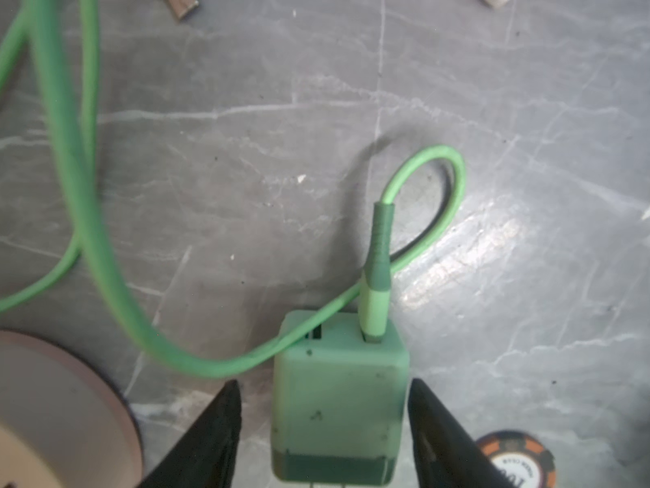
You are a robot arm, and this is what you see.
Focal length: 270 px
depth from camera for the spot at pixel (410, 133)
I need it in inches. 3.6 in.
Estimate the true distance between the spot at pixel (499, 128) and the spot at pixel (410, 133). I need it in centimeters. 3.0 cm.
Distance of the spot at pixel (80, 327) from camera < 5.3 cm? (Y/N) N.
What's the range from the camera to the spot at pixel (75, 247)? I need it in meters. 0.097 m.
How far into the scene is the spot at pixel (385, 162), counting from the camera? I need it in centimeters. 9.2 cm.
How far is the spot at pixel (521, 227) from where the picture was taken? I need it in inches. 3.8 in.
